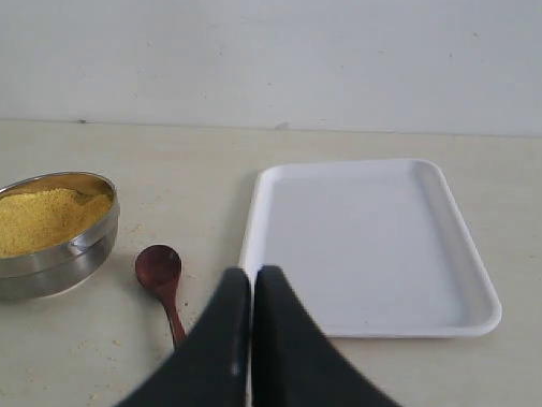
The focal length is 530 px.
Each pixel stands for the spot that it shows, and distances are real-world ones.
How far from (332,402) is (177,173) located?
1.908ft

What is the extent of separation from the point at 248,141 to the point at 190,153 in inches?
3.08

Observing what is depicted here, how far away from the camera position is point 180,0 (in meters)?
0.65

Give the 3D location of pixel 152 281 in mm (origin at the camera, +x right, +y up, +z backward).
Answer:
(-100, -66, -453)

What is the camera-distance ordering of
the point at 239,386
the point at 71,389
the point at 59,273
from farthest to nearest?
1. the point at 59,273
2. the point at 71,389
3. the point at 239,386

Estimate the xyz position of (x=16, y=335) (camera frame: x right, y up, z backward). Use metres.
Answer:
(-0.200, -0.103, -0.423)

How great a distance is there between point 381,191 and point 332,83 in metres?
0.18

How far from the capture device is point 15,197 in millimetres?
502

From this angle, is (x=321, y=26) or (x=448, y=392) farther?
(x=321, y=26)

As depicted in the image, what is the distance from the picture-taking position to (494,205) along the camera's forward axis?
522mm

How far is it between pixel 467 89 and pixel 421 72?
0.186ft

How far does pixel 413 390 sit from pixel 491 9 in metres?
0.42

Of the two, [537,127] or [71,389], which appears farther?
[537,127]

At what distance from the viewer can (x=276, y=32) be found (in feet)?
2.11

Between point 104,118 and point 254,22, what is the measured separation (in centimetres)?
28.9

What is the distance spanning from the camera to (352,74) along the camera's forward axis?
0.65 meters

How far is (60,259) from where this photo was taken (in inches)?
16.40

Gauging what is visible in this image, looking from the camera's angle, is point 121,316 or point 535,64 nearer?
point 121,316

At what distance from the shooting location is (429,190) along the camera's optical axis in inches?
21.59

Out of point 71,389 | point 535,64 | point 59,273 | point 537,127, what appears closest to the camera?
point 71,389

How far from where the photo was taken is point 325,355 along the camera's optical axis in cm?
8.3

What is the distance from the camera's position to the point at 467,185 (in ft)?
1.83

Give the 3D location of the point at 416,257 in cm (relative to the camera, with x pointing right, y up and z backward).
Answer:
(12.5, -4.5, -46.3)
